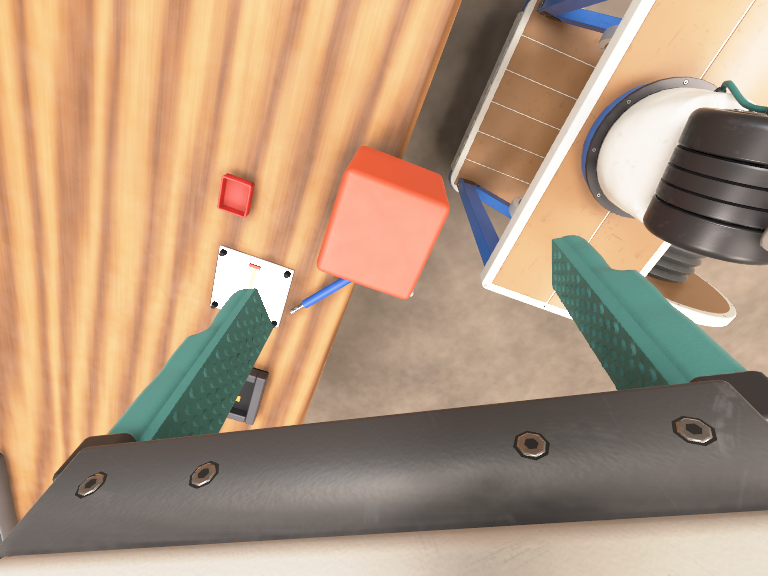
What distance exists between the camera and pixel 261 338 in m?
0.152

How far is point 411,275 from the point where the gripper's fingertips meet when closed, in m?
0.349

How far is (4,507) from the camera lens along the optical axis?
1063 millimetres

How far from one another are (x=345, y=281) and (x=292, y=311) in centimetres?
11.8

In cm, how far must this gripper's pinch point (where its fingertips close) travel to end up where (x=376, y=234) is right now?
32.9

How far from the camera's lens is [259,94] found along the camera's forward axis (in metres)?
0.545

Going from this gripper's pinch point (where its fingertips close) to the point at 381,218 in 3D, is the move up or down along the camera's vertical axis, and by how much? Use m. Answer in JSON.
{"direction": "up", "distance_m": 0.081}

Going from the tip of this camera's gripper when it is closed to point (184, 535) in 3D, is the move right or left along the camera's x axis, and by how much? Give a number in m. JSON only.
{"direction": "left", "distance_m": 0.034}

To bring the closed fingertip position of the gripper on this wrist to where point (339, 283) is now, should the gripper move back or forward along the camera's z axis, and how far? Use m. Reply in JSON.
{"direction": "forward", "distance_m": 0.516}

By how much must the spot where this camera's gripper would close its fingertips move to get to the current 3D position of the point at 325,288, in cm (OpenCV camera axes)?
(-10.6, 0.1, 52.6)

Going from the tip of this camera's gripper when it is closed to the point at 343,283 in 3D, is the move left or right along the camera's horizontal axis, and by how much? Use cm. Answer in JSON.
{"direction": "left", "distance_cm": 7.4}

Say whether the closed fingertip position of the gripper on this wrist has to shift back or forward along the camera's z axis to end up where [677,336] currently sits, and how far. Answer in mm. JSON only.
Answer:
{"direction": "back", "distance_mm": 68}

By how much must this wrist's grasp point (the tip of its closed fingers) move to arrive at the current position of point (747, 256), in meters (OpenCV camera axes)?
(0.334, -0.029, 0.220)

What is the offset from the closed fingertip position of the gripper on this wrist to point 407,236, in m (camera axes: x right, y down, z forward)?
(0.022, -0.061, 0.321)

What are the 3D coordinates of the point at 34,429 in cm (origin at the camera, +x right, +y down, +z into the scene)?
(-82.3, 33.3, 93.6)

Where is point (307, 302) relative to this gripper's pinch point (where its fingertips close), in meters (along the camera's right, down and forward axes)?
(-0.139, 0.026, 0.539)

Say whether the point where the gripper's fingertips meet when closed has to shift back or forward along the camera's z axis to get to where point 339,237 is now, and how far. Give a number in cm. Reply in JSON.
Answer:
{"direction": "forward", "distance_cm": 32.8}

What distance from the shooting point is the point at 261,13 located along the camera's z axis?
1.635 feet
